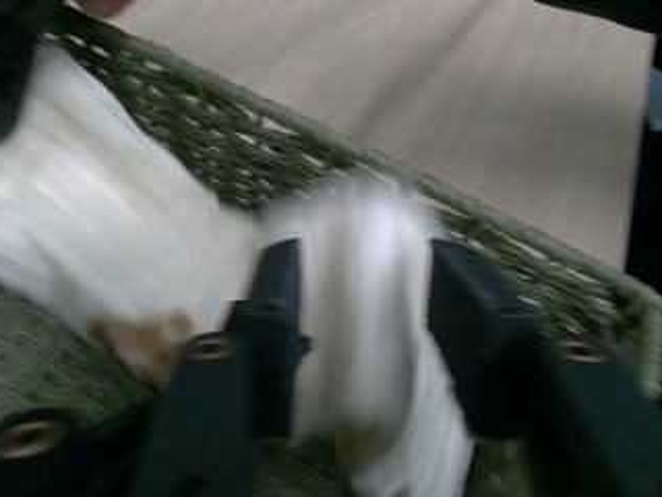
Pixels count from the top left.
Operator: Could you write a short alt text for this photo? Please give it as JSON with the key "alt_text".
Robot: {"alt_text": "Blurry close-up of dark gripper fingers around a soft white item in a green woven basket"}
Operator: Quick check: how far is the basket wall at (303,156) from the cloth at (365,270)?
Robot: ~5.0 cm
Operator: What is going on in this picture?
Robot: Dark gripper fingers are positioned around a blurry, soft white item with another white item beside it in a green woven basket on a pale wood-look surface.
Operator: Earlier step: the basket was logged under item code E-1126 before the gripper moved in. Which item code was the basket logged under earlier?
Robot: E-1126
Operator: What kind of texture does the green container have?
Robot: A woven, wicker-like texture
